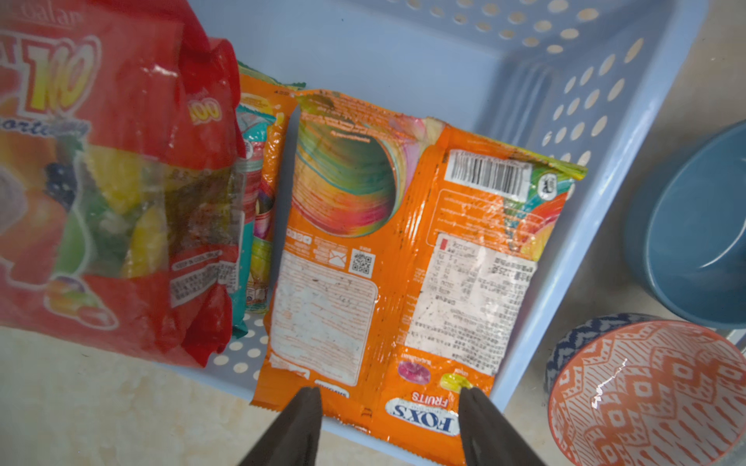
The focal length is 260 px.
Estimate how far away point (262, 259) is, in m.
0.194
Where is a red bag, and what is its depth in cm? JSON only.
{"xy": [120, 94], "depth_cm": 9.7}
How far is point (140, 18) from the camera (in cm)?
9.6
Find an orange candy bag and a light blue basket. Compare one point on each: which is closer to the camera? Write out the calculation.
Orange candy bag: at (415, 243), depth ≈ 12.4 cm
Light blue basket: at (540, 73), depth ≈ 16.8 cm
Compare the depths: 12.4 < 16.8
Closer: orange candy bag
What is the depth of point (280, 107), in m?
0.166
